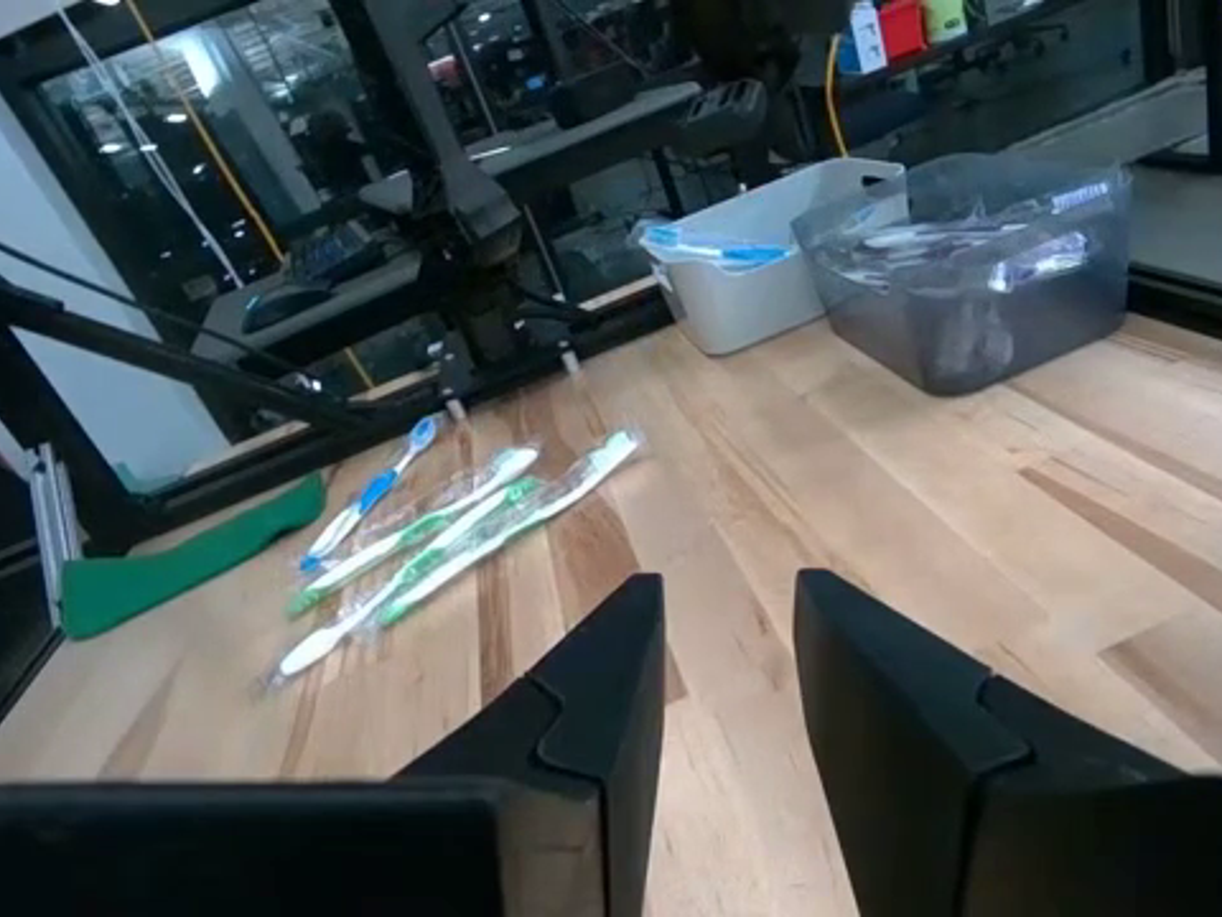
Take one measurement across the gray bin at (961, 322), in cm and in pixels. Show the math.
Physical span ≈ 19.4 cm
Edges: (834, 325), (1126, 205)
Span in the image = √((1126 - 834)² + (325 - 205)²) = 316 px
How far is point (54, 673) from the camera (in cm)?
53.9
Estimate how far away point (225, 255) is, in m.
3.38
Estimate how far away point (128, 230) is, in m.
3.27
